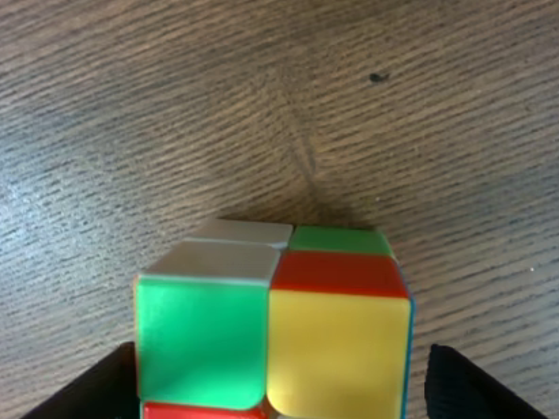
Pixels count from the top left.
### distance from camera to the point at (227, 55)? Roughly is fine.
That's 12cm.

### Which is farther away in this picture, the point at (155, 83) or the multicoloured cube near (274, 327)?
The more distant is the point at (155, 83).

### does the point at (169, 285) exceed 10cm in distance from the camera
(yes/no)
No.

### i need the depth for the point at (346, 85)
Roughly is fine.
Maybe 12cm.

### does the point at (75, 33) exceed 27cm in distance from the camera
(yes/no)
No.

### From the camera, how far is the point at (336, 406)? Roughly is fine.
The point at (336, 406) sits about 8cm away.

### Could you estimate how far the point at (70, 112) is from the camera? Roughly is fine.
Looks like 13cm.

